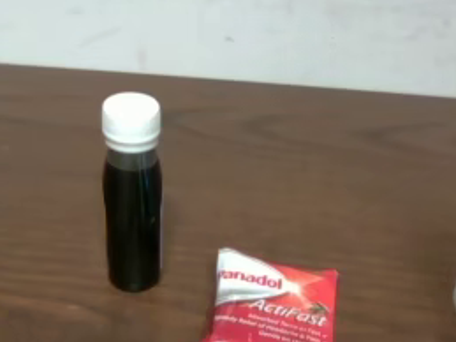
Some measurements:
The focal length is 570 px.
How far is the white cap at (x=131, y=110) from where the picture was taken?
About 29.0 centimetres
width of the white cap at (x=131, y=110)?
About 2.8 centimetres
